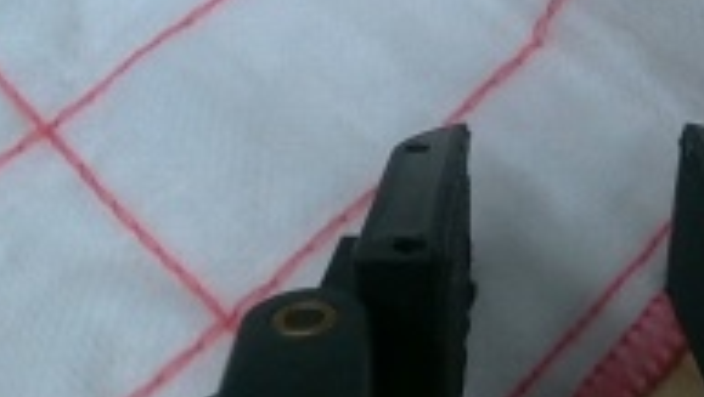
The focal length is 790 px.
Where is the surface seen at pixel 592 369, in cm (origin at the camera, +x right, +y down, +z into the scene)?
(3.3, 2.4, 10.6)

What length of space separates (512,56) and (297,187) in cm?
4.4

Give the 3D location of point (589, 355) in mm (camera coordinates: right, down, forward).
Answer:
(33, 22, 107)

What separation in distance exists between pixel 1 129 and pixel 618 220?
0.337 feet

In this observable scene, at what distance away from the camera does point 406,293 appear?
0.230 ft

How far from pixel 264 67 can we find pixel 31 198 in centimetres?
4.2

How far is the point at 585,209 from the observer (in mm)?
107

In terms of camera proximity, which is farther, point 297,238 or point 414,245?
point 297,238

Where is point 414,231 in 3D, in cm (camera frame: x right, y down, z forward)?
(0.6, 0.3, 7.4)

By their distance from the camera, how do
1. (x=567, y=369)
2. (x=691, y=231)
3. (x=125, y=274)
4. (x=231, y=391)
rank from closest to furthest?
(x=231, y=391) < (x=691, y=231) < (x=567, y=369) < (x=125, y=274)

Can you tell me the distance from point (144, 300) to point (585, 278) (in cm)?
6.5

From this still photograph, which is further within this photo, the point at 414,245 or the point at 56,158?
the point at 56,158

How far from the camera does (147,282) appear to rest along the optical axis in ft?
0.412

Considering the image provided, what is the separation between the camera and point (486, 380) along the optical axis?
10.7 centimetres

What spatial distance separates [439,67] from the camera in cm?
12.9

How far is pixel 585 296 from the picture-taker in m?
0.108

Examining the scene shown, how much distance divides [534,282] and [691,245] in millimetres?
30

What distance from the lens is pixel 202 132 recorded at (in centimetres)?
13.5

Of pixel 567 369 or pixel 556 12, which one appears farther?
pixel 556 12

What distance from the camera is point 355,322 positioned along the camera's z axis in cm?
6.8

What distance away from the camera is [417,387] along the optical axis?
0.072 metres

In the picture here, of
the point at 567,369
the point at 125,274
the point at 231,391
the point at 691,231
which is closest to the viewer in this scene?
the point at 231,391
